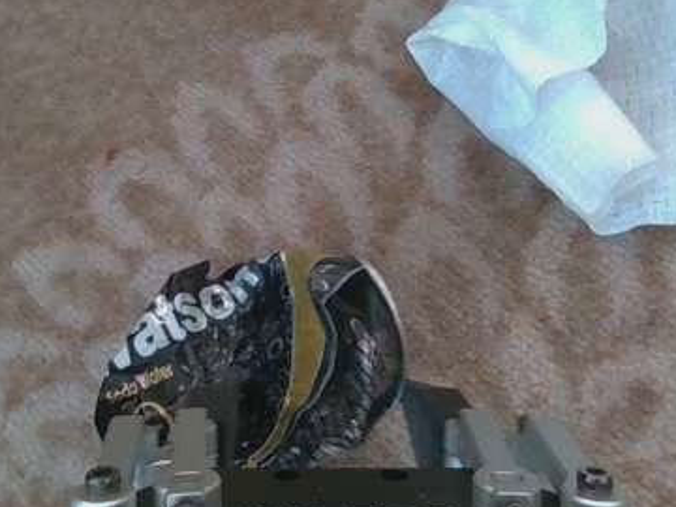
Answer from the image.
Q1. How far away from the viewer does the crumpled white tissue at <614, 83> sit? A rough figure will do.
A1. Roughly 26 cm.

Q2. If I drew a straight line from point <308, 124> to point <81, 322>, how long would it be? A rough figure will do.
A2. Roughly 12 cm.

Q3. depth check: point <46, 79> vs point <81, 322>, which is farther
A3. Point <46, 79>.

